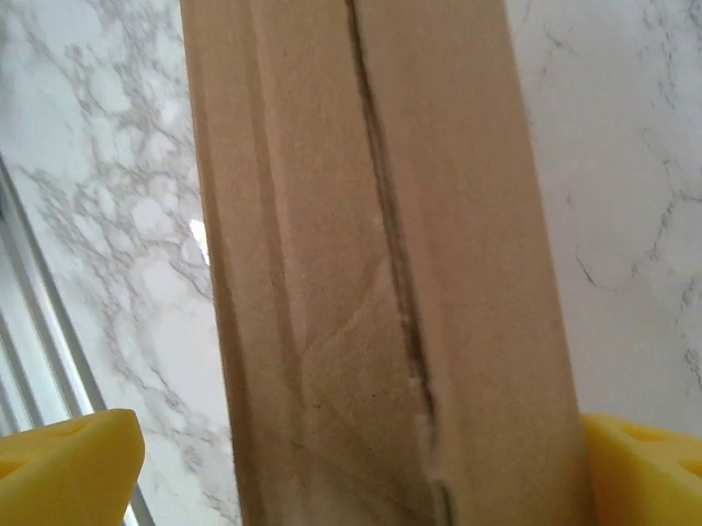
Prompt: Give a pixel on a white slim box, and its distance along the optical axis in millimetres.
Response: I can't spot any white slim box.

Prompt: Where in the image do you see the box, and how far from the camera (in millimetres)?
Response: (362, 275), 76 mm

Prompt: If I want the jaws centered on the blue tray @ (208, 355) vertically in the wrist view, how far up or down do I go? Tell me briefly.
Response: I don't see a blue tray.

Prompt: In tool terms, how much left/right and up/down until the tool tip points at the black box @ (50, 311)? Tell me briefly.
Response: I can't spot any black box.

